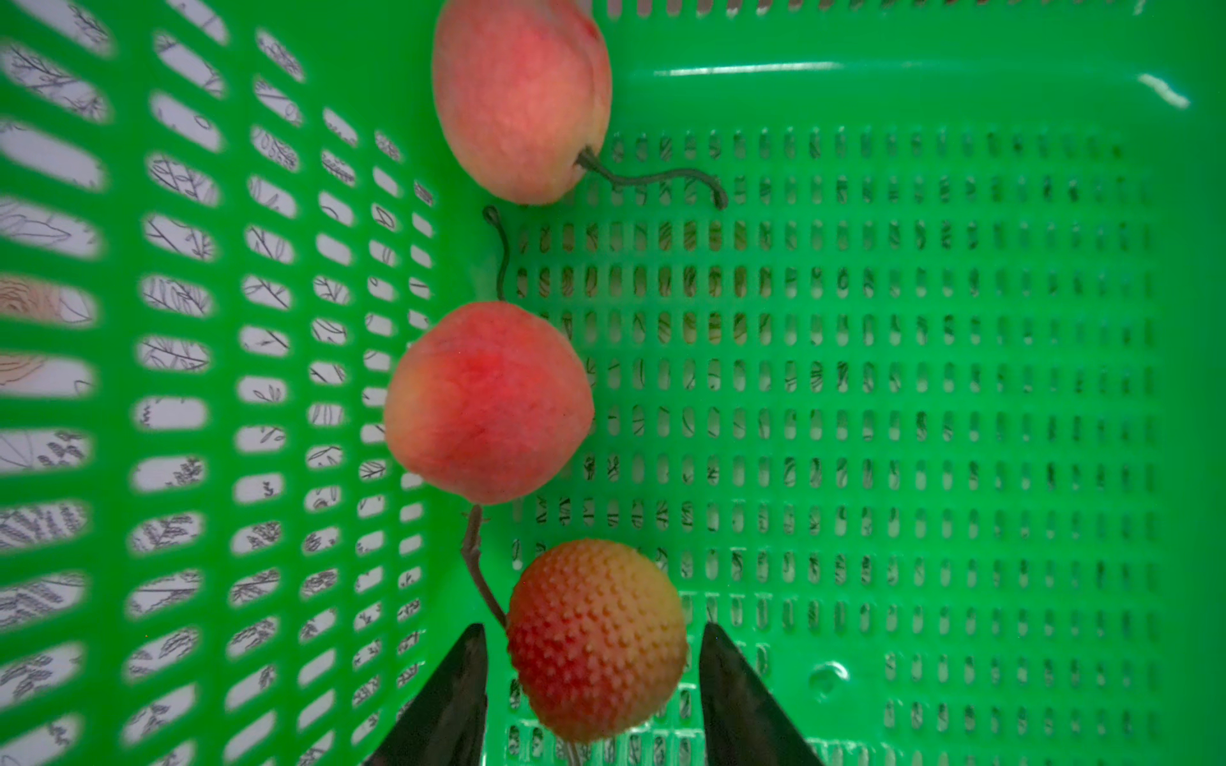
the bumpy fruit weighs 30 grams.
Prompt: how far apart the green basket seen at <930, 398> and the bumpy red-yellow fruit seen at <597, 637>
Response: Just about 4.0 in.

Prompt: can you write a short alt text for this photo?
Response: a dark gripper reaches toward a bumpy fruit in a green plastic basket that also holds two smooth pinkish-red fruits.

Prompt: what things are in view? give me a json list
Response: ["green plastic basket", "smooth pinkish-red fruit with stem", "smooth pinkish-red fruit with stem", "bumpy red-yellow fruit", "dark gripper fingers"]

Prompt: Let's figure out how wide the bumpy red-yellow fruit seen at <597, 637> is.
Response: My estimate is 1.5 in.

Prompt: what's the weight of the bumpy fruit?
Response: the bumpy fruit weighs 30 grams.

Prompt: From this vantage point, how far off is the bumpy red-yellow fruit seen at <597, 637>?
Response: I'd say 3.3 in.

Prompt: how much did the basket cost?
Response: can't tell from the photo

